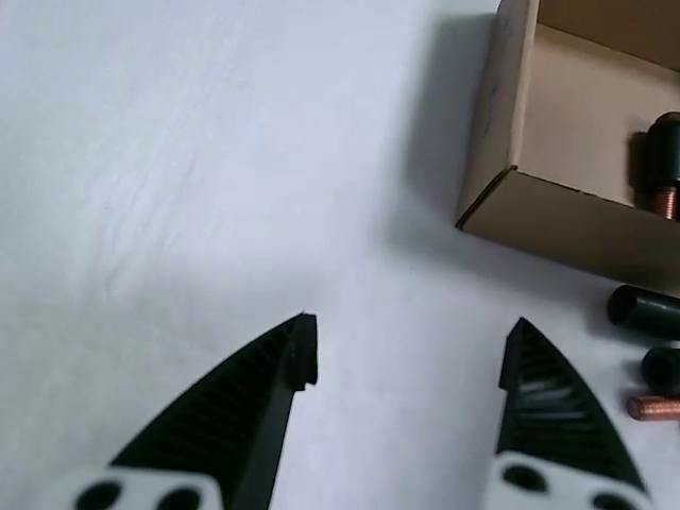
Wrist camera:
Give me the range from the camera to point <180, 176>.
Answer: Looks like 8.5 in.
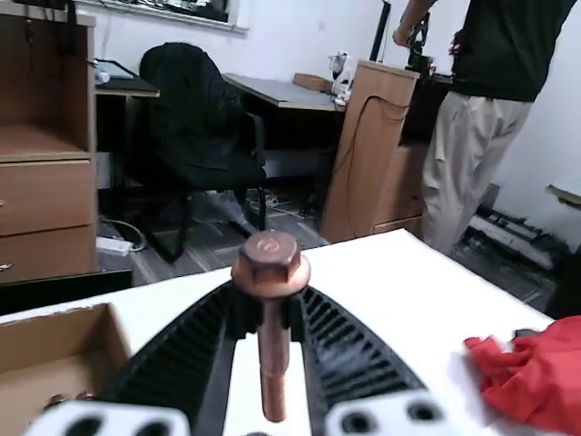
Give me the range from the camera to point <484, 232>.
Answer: Looks like 102.3 in.
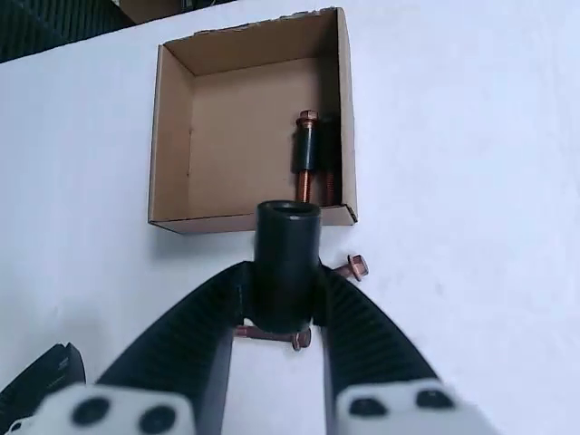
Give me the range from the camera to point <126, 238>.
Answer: Looks like 14.4 in.
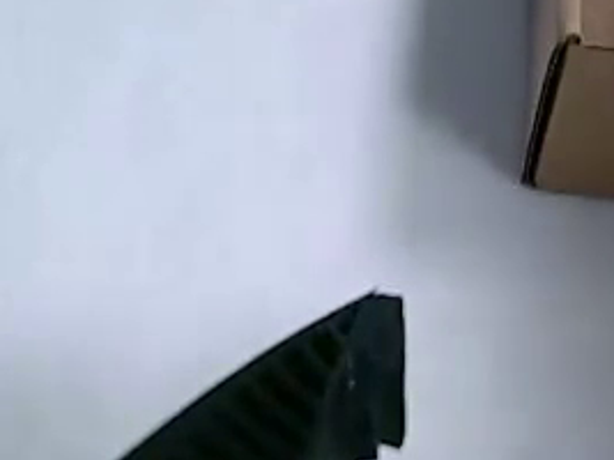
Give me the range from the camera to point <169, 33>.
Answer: Looks like 10.9 in.
